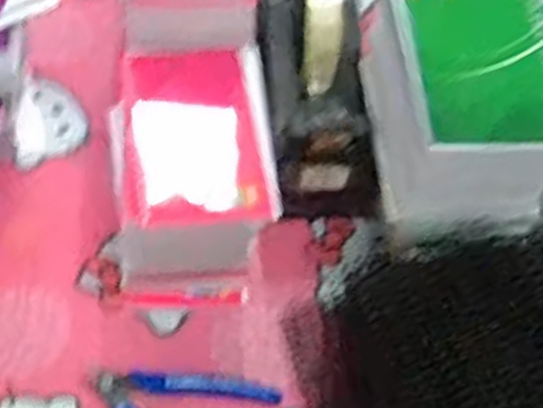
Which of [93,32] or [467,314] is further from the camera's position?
[93,32]

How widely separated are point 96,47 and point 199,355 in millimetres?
272

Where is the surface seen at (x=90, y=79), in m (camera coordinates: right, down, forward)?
(-0.140, -0.097, 0.700)

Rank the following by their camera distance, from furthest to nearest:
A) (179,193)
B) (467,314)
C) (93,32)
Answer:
(93,32)
(467,314)
(179,193)

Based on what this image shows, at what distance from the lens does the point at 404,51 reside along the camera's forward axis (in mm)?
534

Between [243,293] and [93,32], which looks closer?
[243,293]

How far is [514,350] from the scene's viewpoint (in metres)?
0.597

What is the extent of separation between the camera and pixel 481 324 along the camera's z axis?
0.602 m

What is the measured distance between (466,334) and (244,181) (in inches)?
7.14

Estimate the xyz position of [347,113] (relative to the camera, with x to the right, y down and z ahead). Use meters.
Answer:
(0.049, -0.059, 0.610)

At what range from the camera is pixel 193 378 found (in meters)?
0.574

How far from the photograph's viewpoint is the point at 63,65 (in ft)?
2.321

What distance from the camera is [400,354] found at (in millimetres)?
597

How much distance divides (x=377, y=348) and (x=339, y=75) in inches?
7.19

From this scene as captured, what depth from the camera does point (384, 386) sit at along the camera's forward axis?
0.585 m

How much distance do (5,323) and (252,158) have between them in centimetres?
19.6

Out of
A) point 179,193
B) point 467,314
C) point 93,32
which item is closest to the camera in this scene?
point 179,193

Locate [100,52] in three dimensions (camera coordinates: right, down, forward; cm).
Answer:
(-13.6, -12.0, 71.7)

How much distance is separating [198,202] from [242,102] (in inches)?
2.92

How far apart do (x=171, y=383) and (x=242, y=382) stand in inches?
1.77

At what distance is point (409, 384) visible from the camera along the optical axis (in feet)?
1.925

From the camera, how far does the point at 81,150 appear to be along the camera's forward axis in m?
0.666
